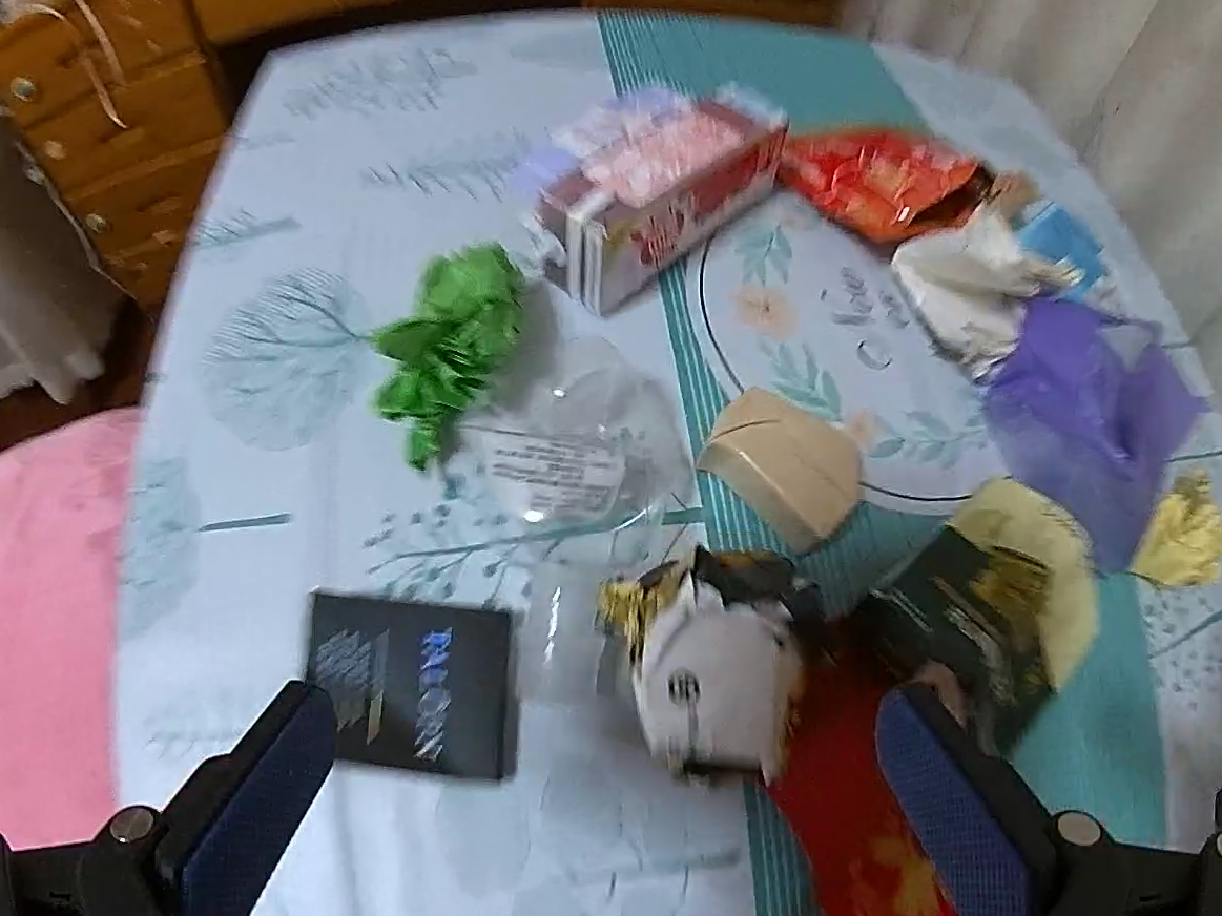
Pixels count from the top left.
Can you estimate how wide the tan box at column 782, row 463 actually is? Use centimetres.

6.1 centimetres.

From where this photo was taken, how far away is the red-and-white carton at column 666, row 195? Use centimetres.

23.9 centimetres.

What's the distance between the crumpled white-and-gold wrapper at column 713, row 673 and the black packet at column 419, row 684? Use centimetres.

10.0 centimetres.

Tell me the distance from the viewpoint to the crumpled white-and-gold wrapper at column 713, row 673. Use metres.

0.164 metres.

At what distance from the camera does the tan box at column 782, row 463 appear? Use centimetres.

22.8 centimetres.

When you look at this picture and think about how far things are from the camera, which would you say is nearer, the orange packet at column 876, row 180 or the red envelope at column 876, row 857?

The red envelope.

